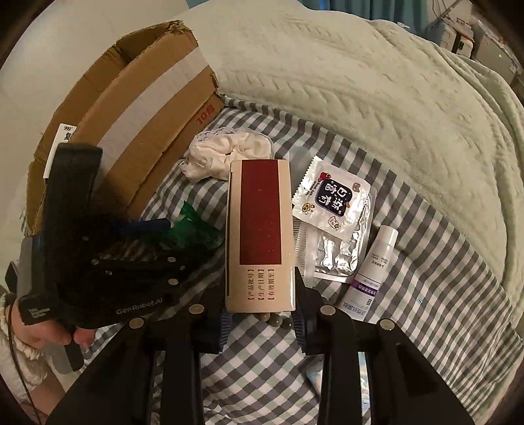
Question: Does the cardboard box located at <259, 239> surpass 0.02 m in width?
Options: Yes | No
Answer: Yes

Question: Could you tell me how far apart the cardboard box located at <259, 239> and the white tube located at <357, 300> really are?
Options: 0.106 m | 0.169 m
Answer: 0.106 m

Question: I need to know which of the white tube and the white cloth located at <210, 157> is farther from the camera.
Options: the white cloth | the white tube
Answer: the white cloth

